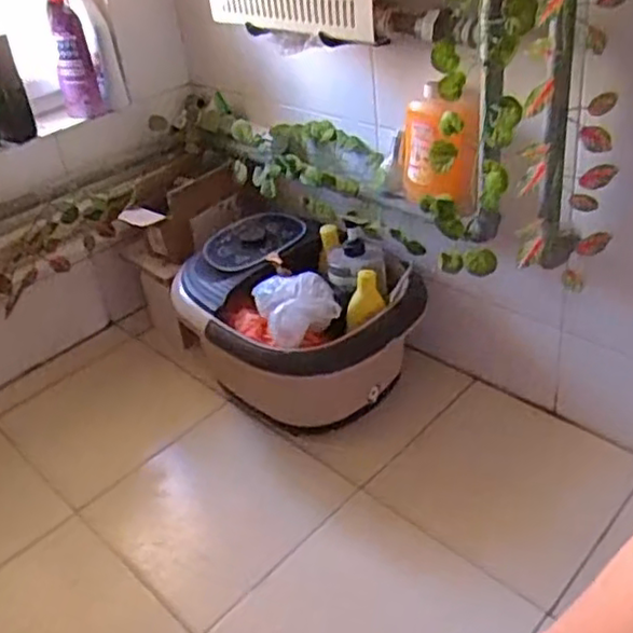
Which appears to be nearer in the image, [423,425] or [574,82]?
[574,82]

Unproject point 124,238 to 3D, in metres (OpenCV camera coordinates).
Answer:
(-0.352, -0.143, 1.306)

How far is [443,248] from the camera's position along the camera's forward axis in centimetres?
103.6

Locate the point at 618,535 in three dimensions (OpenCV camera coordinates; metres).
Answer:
(0.401, 0.289, 0.972)

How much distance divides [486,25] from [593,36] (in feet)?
0.404

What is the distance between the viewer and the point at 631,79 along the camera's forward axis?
2.529 ft

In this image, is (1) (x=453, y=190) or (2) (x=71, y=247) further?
(2) (x=71, y=247)

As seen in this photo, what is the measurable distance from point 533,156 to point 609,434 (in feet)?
1.589

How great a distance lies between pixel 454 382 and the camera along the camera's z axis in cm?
121.2

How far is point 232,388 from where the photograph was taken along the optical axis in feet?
3.890

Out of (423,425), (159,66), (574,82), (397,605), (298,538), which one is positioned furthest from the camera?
(159,66)

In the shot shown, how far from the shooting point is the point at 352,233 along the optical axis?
115.0 centimetres

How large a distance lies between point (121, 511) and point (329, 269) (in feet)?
1.622

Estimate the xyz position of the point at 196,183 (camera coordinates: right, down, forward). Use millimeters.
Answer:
(-214, -238, 1265)

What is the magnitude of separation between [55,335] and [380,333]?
0.668m

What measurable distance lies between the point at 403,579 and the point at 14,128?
3.111 feet

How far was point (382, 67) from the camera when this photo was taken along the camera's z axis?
990mm

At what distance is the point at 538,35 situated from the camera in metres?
0.716

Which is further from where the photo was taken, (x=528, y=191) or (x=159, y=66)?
(x=159, y=66)

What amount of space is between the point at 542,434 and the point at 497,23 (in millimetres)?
626

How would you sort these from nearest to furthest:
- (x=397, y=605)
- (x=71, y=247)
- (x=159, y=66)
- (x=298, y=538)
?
(x=397, y=605)
(x=298, y=538)
(x=71, y=247)
(x=159, y=66)

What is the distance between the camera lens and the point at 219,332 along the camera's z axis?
1.087 meters

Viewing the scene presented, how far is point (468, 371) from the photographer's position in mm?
1213
